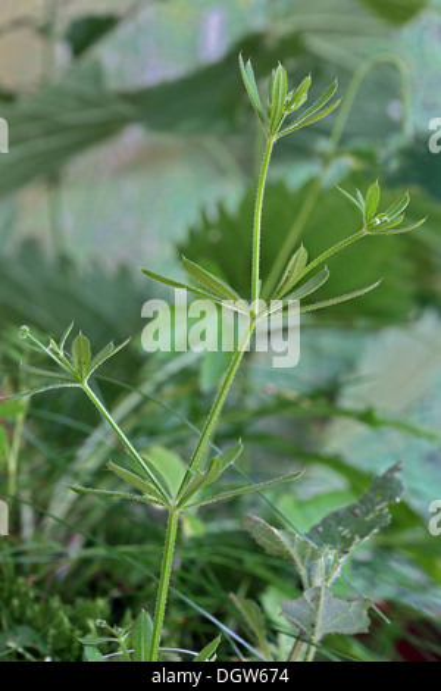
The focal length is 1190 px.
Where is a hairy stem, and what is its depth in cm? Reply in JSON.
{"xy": [216, 407], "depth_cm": 33.8}
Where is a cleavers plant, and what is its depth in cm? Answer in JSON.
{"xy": [216, 466], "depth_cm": 31.8}
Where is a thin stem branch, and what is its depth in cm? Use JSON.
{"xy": [259, 222], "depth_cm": 32.7}
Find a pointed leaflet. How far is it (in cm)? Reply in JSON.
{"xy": [247, 490], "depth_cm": 33.2}
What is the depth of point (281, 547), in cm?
39.0
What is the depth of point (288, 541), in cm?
38.8
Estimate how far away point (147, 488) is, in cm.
33.7
